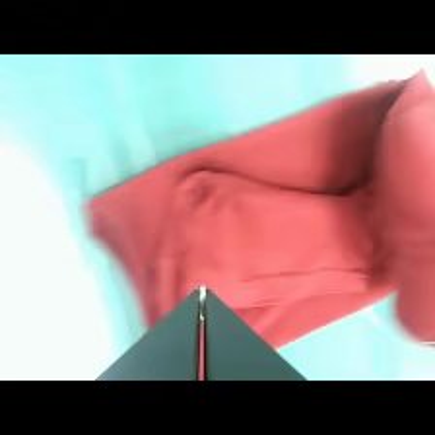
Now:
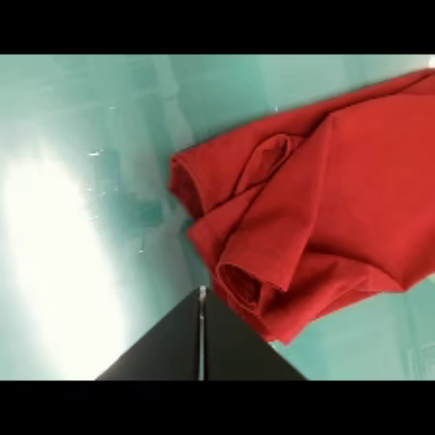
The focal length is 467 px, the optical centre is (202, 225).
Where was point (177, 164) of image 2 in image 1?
[93, 206]
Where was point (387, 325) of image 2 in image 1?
[328, 357]
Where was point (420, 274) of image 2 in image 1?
[357, 307]
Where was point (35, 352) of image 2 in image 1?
out of view
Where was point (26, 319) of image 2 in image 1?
out of view
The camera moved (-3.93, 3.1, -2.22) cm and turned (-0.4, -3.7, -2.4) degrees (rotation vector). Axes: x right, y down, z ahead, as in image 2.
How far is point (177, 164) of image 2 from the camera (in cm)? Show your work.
Same point in image 1: (93, 206)
Lens distortion: small
With the camera's turn undone = (93, 206) rotated by (0.4, 3.7, 2.4) degrees = (125, 199)
Parallax in x = 125 − 177 = -52 px
Pixels from centre = 125 − 202 = -77 px
Depth = (focal length × move right − pixels from centre × move ahead) ÷ parallax = (467 × (-3.93) − (-77) × (-2.22)) ÷ (-52) = (-1835.31 − 170.94) ÷ (-52) = -2006.25 ÷ (-52) = 38.6 cm
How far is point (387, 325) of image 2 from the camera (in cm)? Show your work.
Same point in image 1: (328, 357)
Lens distortion: small
With the camera's turn undone = (328, 357) rotated by (0.4, 3.7, 2.4) degrees = (355, 362)
Parallax in y = 362 − 325 = 37 px
Pixels from centre = 362 − 225 = 137 px
Depth = (focal length × move down − pixels from centre × move ahead) ÷ parallax = (467 × 3.1 − 137 × (-2.22)) ÷ 37 = (1447.7 − (-304.14)) ÷ 37 = 1751.84 ÷ 37 = 47.3 cm
